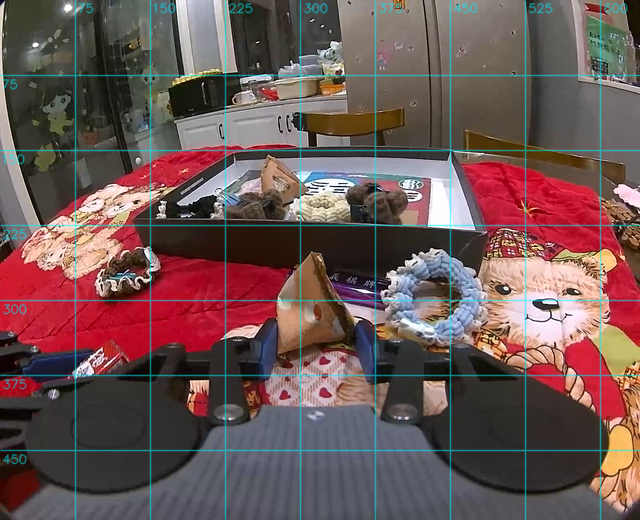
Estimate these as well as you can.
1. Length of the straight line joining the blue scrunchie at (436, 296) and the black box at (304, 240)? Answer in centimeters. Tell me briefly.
10.1 cm or so.
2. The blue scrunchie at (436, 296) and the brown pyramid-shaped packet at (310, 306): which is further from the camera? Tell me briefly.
Probably the blue scrunchie.
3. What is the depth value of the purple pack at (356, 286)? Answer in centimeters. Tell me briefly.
Somewhere near 19.9 cm.
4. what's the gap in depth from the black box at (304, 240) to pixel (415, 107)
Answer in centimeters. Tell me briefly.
Looks like 102.4 cm.
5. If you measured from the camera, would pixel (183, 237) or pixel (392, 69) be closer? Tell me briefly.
Going with pixel (183, 237).
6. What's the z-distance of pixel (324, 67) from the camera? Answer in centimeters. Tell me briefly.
Estimated at 176.0 cm.
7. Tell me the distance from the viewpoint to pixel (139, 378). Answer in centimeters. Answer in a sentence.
It's roughly 7.0 cm from the lens.
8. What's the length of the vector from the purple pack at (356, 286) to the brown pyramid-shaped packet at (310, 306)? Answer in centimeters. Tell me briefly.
Estimated: 6.5 cm.
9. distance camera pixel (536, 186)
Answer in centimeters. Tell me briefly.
Approximately 30.6 cm.
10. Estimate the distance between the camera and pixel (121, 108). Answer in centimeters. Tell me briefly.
Roughly 159.9 cm from the viewpoint.
